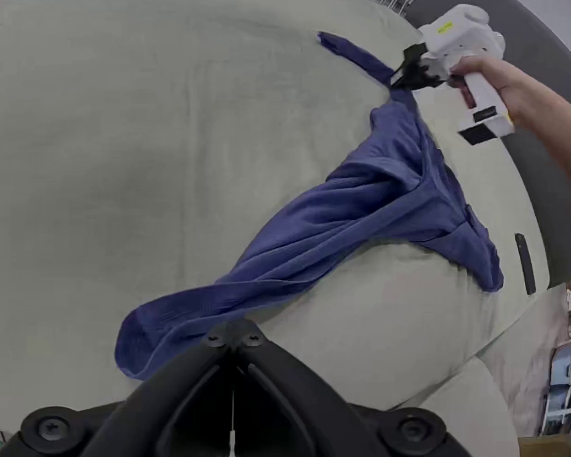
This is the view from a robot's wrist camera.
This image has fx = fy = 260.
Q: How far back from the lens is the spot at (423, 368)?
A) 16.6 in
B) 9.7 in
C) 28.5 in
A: B) 9.7 in
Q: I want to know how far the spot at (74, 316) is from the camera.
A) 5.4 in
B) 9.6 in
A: A) 5.4 in
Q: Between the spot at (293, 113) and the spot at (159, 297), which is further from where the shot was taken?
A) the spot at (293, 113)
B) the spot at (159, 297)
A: A) the spot at (293, 113)
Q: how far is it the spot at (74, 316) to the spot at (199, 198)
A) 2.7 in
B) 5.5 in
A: B) 5.5 in
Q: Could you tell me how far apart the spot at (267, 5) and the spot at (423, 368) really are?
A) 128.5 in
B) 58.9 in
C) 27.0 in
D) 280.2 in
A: C) 27.0 in
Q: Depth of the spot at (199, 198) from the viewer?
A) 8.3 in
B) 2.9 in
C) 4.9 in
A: A) 8.3 in
